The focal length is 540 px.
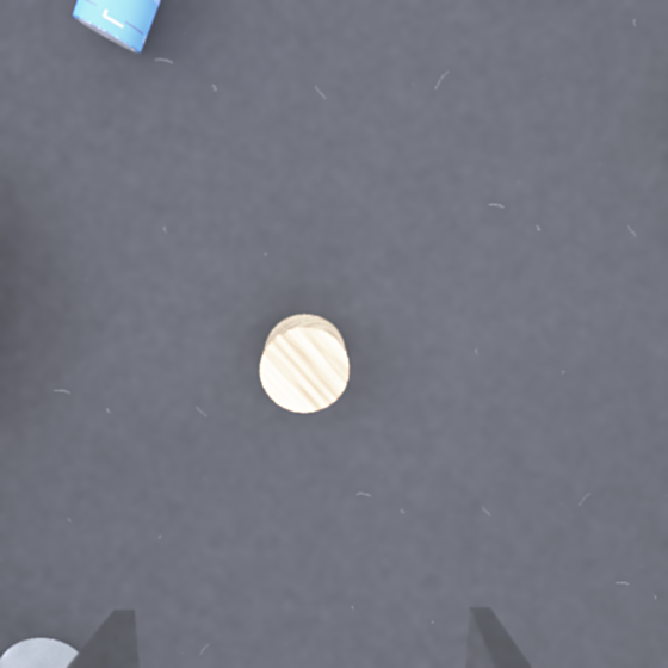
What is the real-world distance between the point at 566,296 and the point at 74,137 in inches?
9.32

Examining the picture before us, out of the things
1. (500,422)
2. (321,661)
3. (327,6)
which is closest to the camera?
(327,6)

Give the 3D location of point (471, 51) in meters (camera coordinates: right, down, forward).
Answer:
(0.060, -0.122, 0.234)

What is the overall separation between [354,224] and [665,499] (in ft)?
0.74

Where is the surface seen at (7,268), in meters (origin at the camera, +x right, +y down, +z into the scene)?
(-0.149, -0.030, 0.247)

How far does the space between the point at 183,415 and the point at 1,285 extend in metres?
0.10

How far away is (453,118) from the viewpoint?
0.24 metres

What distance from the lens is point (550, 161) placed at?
24.7 centimetres

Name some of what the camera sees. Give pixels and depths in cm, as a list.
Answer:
- cylinder (304, 364): 23.7 cm

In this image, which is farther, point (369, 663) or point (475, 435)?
point (369, 663)

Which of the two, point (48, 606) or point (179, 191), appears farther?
point (48, 606)

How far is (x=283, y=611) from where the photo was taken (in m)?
0.30

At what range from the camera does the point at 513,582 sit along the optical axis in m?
0.30

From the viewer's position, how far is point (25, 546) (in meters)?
0.28

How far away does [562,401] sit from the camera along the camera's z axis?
277mm

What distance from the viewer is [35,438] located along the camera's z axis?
0.879 ft

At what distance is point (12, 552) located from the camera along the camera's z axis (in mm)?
283

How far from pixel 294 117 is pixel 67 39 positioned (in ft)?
0.32
